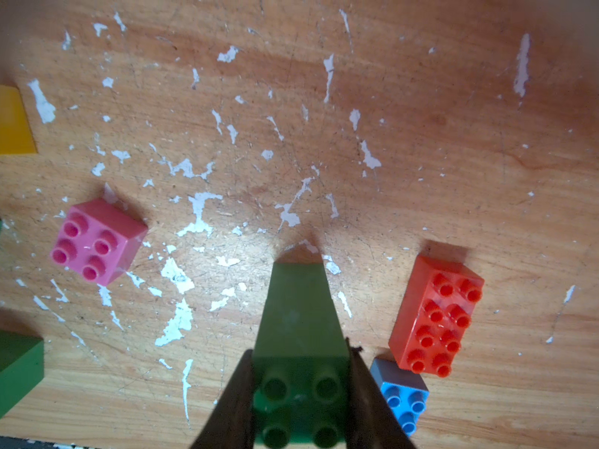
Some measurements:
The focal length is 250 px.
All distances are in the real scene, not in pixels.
need distance pixel <434, 342> to pixel <487, 264>
Answer:
Around 5.8 centimetres.
need distance pixel <462, 357> to pixel <124, 298>
Answer:
Around 22.9 centimetres.
need distance pixel <198, 95> to pixel <393, 164>
Answer:
Around 11.1 centimetres.
I need to know if pixel <390, 411> is closer than 12 centimetres to the camera. Return a boolean.
Answer:
True
Seen from the camera, which is farther off, pixel <462, 357> or pixel <434, 342>?
Answer:
I'd go with pixel <462, 357>.
I want the one farther from the camera, pixel <487, 264> or pixel <198, 95>.
Answer:
Pixel <487, 264> is further.
